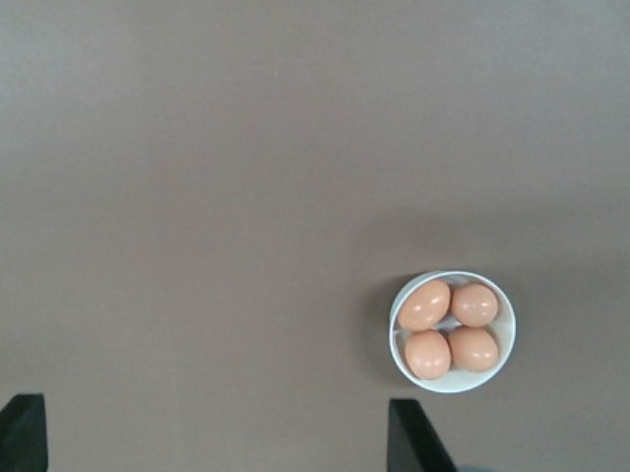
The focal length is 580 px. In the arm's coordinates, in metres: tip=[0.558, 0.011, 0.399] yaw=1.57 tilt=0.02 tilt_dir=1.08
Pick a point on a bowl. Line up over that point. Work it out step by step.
Bowl: at (459, 381)
Spot straight below the gripper: (239, 210)
Error right in the picture ≈ 0.205 m
Error up in the picture ≈ -0.161 m
Picture right, in the arm's axes = (cos(yaw), sin(yaw)) = (cos(1.57), sin(1.57)) = (0.001, 1.000)
Picture up, in the arm's axes = (-sin(yaw), cos(yaw)) = (-1.000, 0.001)
Move = error right × picture right + error up × picture up = 0.205 × (0.001, 1.000) + (-0.161) × (-1.000, 0.001) = (0.161, 0.205) m
Target = tip + move = (0.558, 0.011) + (0.161, 0.205) = (0.719, 0.216) m
Length of the move = √(0.161² + 0.205²) = 0.261 m
Lined up before the move (within 0.02 m)? 0.261 ≥ 0.02, so no
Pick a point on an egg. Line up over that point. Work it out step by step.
Egg: at (426, 305)
Spot straight below the gripper: (239, 210)
Error right in the picture ≈ 0.171 m
Error up in the picture ≈ -0.086 m
Picture right, in the arm's axes = (cos(yaw), sin(yaw)) = (cos(1.57), sin(1.57)) = (0.001, 1.000)
Picture up, in the arm's axes = (-sin(yaw), cos(yaw)) = (-1.000, 0.001)
Move = error right × picture right + error up × picture up = 0.171 × (0.001, 1.000) + (-0.086) × (-1.000, 0.001) = (0.086, 0.171) m
Target = tip + move = (0.558, 0.011) + (0.086, 0.171) = (0.644, 0.182) m
Length of the move = √(0.086² + 0.171²) = 0.191 m
Lined up before the move (within 0.02 m)? 0.191 ≥ 0.02, so no
